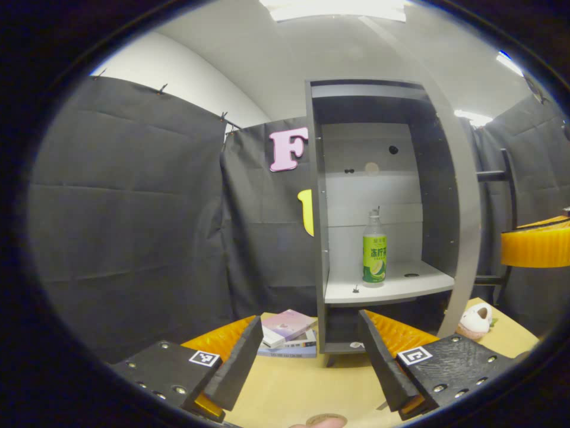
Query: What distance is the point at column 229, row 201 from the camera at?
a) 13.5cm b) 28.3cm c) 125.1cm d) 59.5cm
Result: c)
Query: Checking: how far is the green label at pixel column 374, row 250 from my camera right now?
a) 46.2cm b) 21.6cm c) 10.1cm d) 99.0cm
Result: a)
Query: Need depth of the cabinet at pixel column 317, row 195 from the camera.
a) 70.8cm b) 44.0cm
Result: b)
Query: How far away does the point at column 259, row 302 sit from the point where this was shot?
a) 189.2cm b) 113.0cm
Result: b)
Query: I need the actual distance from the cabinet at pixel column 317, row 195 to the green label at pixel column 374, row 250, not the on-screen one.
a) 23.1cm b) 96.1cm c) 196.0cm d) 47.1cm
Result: a)
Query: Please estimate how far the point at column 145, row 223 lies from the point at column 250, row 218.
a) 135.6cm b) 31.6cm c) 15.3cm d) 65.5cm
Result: d)
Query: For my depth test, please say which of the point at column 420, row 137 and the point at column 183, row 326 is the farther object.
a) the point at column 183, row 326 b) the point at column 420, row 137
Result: a)
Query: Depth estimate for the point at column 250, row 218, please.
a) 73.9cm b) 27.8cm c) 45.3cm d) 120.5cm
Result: d)
